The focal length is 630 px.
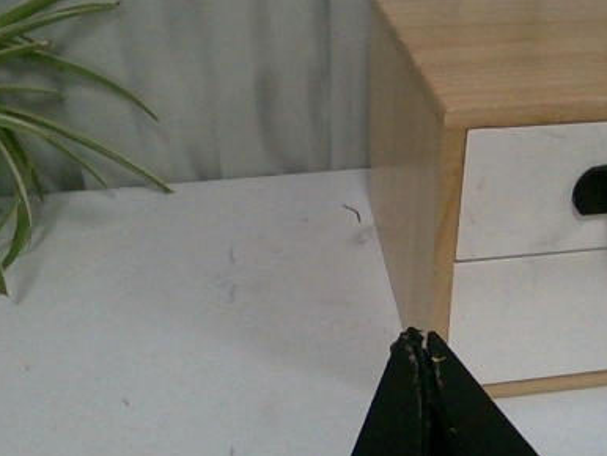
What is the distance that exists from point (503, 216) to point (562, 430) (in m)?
0.155

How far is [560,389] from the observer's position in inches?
15.87

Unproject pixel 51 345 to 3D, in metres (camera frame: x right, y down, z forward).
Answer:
(-0.185, 0.086, 0.479)

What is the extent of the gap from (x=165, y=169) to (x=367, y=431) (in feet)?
2.002

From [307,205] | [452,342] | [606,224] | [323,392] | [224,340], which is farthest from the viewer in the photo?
[307,205]

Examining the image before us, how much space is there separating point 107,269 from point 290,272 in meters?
0.158

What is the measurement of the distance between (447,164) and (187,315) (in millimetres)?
271

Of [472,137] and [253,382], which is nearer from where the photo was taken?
[472,137]

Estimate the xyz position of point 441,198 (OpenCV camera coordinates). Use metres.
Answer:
(0.070, -0.015, 0.315)

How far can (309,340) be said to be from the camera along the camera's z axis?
1.531 ft

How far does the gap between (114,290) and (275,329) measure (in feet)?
0.477

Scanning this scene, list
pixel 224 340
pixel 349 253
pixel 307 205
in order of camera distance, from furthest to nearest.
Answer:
pixel 307 205
pixel 349 253
pixel 224 340

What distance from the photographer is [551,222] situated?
0.325 metres

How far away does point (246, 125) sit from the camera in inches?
24.91

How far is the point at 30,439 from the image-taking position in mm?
408

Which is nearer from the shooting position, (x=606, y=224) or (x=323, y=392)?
(x=606, y=224)

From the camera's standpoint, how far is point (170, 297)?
1.695ft

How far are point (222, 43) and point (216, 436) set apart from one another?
34.9cm

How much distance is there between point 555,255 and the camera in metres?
0.338

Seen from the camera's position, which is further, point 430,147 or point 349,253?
point 349,253

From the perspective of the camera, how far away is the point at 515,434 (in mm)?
75

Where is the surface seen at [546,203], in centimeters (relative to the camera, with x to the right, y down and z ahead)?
(12.6, -1.3, 31.8)

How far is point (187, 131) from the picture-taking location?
25.13 inches
